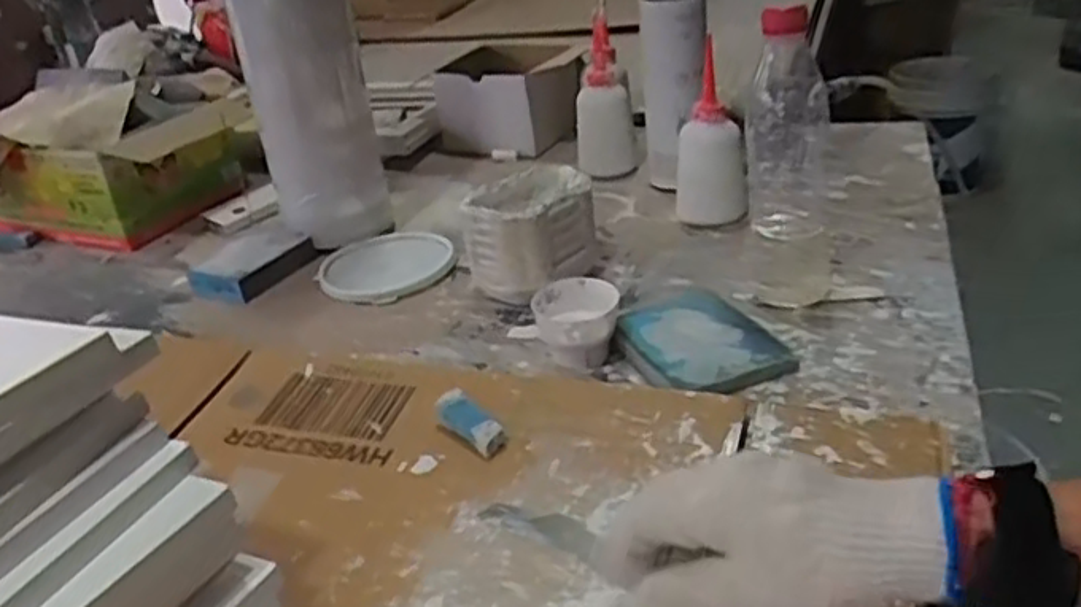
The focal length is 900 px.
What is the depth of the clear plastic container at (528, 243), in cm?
77.7
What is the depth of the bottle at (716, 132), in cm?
84.8
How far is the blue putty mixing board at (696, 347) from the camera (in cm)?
66.5
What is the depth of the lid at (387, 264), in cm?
84.8
